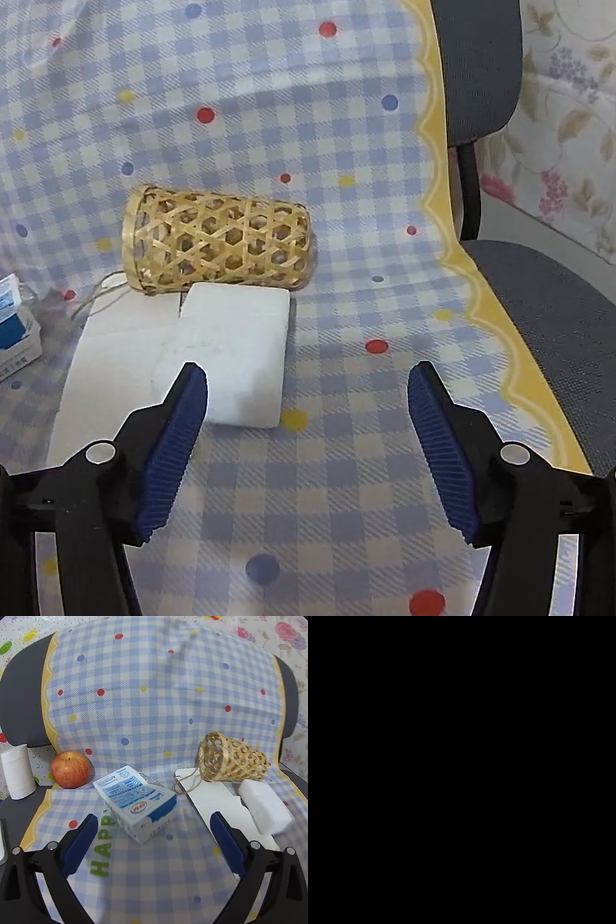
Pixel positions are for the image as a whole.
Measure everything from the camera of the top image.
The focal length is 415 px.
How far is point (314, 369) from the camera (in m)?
0.256
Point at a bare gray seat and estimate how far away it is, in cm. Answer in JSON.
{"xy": [602, 361], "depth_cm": 21.4}
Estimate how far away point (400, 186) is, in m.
0.373
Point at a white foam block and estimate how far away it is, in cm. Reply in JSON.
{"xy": [244, 358], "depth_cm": 22.0}
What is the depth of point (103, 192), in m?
0.351
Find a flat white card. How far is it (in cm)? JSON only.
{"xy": [113, 368], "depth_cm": 25.3}
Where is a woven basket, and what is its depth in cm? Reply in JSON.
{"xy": [217, 248], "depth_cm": 28.9}
